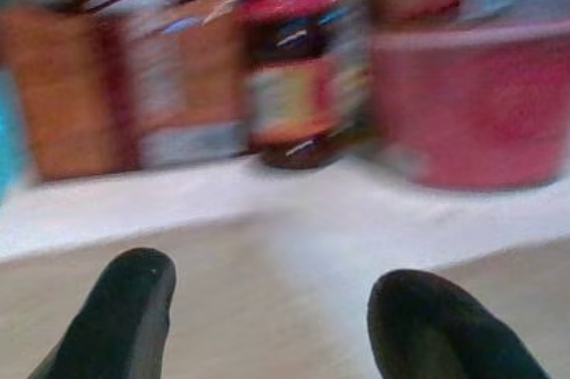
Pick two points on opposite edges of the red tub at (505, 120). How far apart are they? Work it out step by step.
Real span ~ 8.3 cm
Edge pixels: (495, 23), (513, 186)
Span in the image = sqrt((513 - 495)**2 + (186 - 23)**2) = 164 px
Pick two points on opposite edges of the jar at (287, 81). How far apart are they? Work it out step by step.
Real span ~ 5.4 cm
Edge pixels: (247, 83), (331, 79)
Span in the image = sqrt((331 - 247)**2 + (83 - 79)**2) = 84 px
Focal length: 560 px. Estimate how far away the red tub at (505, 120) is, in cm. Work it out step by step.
Depth = focal length * real span / span in the image = 560 * 8.3 / 164 = 28.3 cm
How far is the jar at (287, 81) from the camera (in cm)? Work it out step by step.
Depth = focal length * real span / span in the image = 560 * 5.4 / 84 = 36.0 cm
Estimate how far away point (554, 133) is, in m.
0.28
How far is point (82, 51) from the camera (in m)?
0.37
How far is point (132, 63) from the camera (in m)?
0.38
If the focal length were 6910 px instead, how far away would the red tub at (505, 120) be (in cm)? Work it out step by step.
Depth = focal length * real span / span in the image = 6910 * 8.3 / 164 = 349.7 cm
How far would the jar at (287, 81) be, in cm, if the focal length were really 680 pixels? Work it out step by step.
Depth = focal length * real span / span in the image = 680 * 5.4 / 84 = 43.7 cm
